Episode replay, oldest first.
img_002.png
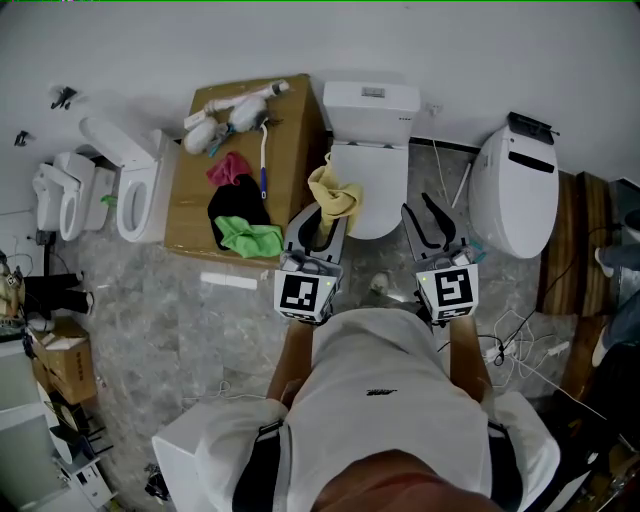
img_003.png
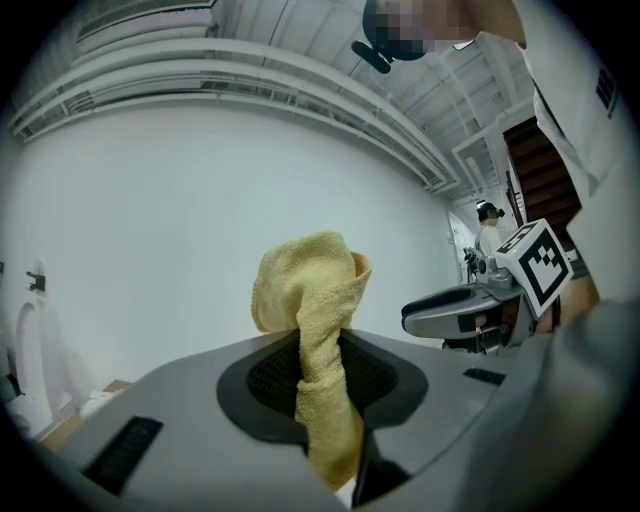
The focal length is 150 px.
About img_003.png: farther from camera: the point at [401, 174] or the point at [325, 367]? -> The point at [401, 174].
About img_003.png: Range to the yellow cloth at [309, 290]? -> 101 millimetres.
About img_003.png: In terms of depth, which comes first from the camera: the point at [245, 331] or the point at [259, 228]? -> The point at [245, 331].
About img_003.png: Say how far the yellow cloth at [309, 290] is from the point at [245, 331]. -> 742 millimetres.
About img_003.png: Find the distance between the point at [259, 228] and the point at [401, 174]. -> 1874 millimetres.
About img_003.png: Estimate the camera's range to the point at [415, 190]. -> 1763 millimetres.
